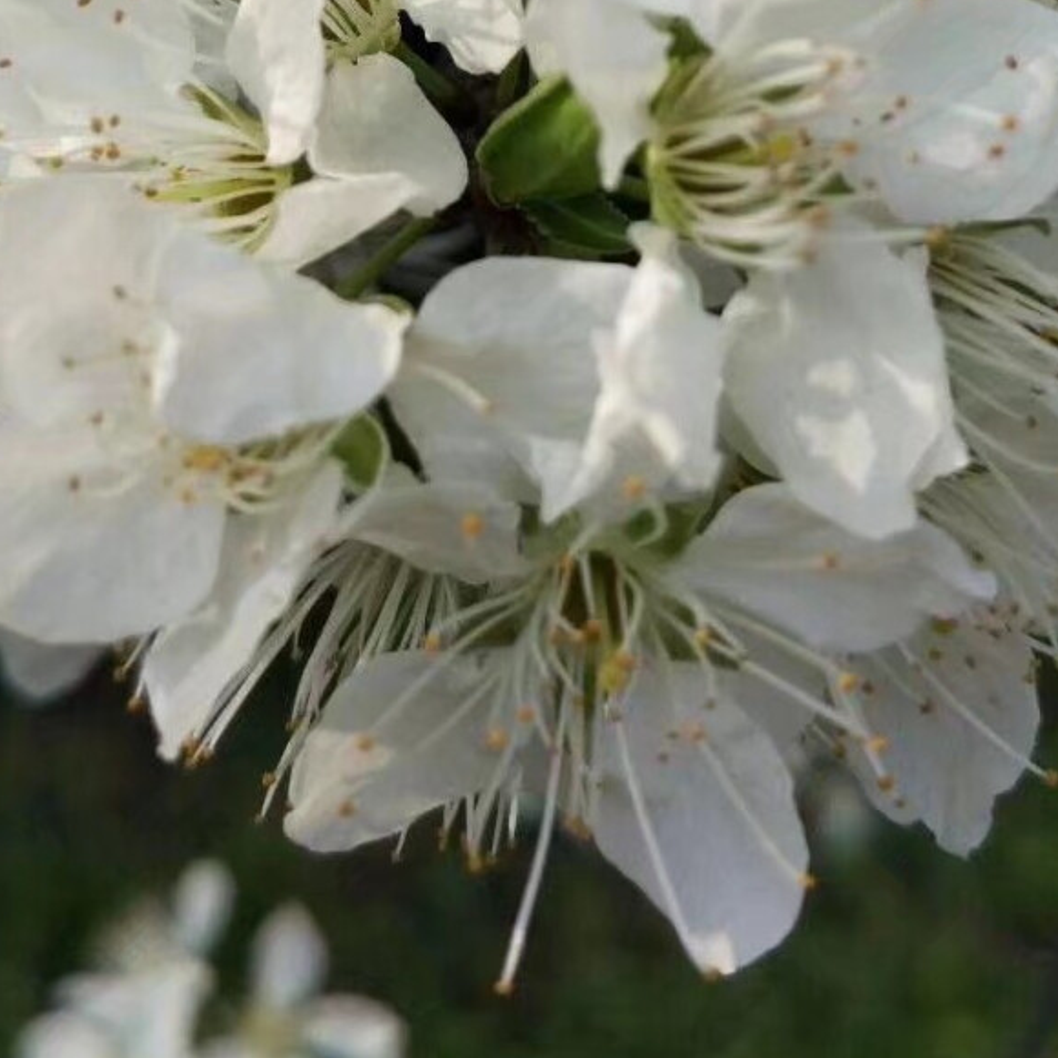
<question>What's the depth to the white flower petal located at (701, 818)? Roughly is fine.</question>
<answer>About 12 cm</answer>
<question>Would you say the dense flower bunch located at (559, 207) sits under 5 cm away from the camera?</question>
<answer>No</answer>
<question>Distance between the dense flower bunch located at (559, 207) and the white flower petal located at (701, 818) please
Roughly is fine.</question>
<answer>About 2 cm</answer>
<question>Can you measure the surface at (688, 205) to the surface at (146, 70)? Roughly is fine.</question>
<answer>About 2 cm</answer>
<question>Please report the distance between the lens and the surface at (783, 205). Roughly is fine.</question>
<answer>About 11 cm</answer>
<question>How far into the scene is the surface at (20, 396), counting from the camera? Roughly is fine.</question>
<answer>About 11 cm</answer>
